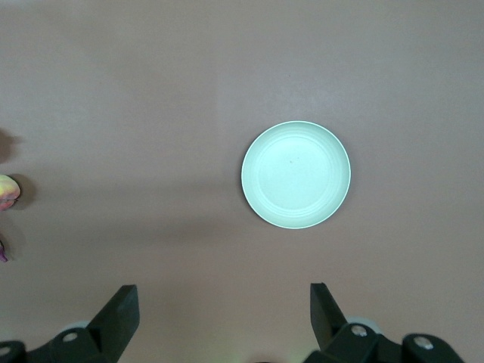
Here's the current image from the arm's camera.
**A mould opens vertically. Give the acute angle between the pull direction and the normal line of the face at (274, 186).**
roughly 2 degrees

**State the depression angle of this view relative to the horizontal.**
roughly 81 degrees

